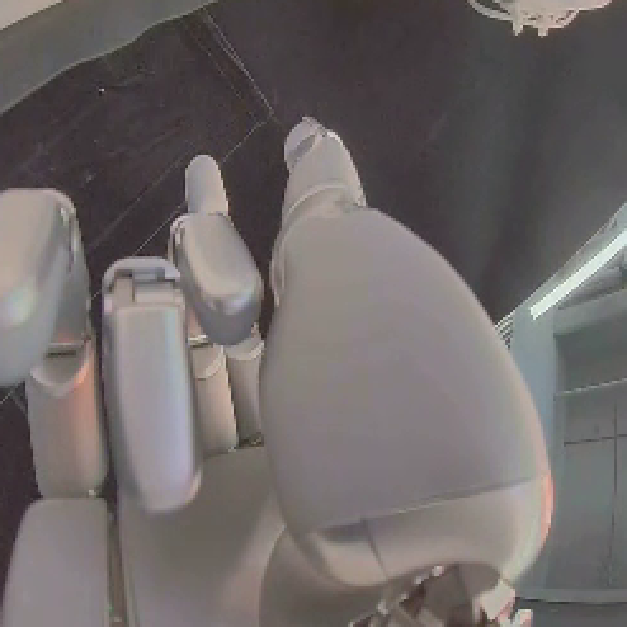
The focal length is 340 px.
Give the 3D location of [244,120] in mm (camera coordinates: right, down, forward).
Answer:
(-175, -391, 800)

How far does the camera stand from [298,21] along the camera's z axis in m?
0.69

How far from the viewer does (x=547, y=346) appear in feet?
8.05

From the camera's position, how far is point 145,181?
66.0 cm

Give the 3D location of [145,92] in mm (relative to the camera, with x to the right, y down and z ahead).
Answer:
(-380, -388, 642)

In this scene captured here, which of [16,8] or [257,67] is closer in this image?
[16,8]

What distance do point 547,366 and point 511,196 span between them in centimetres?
217.5

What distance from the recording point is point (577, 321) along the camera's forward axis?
7.970 feet

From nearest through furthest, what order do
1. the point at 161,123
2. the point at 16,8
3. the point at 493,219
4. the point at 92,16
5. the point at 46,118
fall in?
the point at 16,8 < the point at 92,16 < the point at 46,118 < the point at 161,123 < the point at 493,219

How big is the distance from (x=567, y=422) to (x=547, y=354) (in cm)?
51.0

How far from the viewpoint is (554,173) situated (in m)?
0.78

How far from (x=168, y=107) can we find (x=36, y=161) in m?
0.31

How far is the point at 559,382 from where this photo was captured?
2.57m

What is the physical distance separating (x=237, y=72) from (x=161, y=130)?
0.25 m

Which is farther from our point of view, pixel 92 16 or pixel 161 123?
pixel 161 123

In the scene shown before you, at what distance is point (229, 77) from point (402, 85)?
17.35 inches

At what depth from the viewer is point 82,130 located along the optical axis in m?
0.57

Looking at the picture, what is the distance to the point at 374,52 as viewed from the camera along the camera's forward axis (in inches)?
27.70

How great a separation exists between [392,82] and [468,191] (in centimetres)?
32.4

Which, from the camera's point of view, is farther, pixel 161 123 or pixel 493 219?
pixel 493 219

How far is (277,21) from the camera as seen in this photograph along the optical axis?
700mm

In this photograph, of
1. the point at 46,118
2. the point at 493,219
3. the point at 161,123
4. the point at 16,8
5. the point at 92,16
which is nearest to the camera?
the point at 16,8

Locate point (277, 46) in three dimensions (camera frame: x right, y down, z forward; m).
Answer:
(-0.086, -0.526, 0.736)
